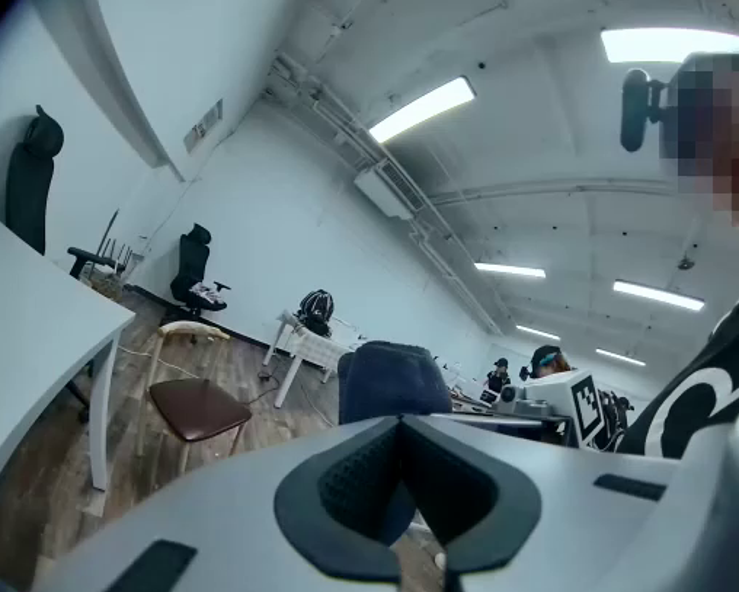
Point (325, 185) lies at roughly 320.5 centimetres from the camera.
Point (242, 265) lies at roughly 278.4 centimetres from the camera.
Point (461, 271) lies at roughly 449.0 centimetres from the camera.
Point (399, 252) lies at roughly 413.8 centimetres from the camera.
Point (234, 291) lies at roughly 277.4 centimetres from the camera.
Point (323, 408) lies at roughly 225.8 centimetres from the camera.
